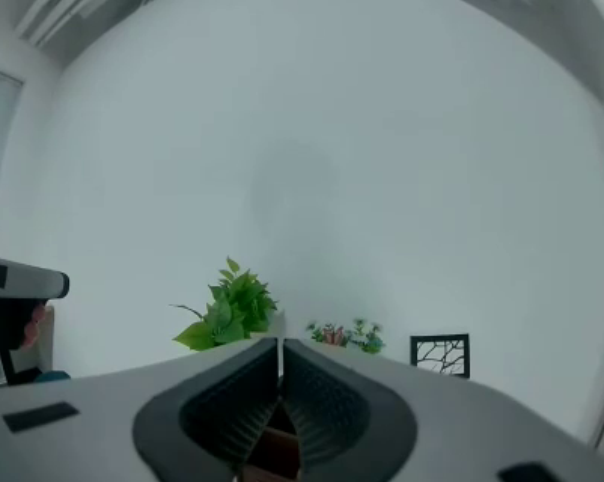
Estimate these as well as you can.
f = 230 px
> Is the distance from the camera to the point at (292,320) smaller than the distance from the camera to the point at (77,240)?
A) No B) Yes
B
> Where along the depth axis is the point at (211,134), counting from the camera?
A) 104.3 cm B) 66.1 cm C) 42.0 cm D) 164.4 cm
B
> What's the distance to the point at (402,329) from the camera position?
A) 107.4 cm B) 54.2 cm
B
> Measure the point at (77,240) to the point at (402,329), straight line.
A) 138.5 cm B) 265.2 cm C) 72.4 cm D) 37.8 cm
A
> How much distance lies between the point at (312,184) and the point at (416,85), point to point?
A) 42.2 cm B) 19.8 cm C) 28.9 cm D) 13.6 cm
A
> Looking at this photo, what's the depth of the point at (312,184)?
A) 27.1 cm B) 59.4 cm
B
